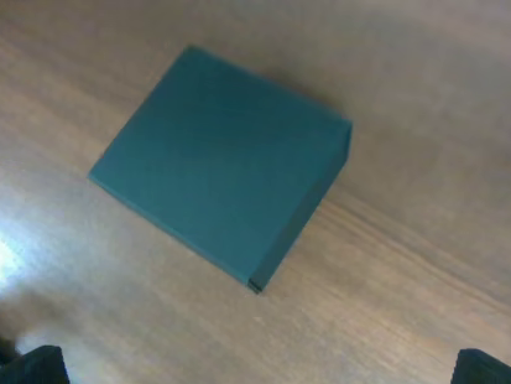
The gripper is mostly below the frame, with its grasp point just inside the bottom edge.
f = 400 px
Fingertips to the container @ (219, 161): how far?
0.315 m
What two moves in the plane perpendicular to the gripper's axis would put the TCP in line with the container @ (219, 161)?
left by 0.040 m / down by 0.039 m
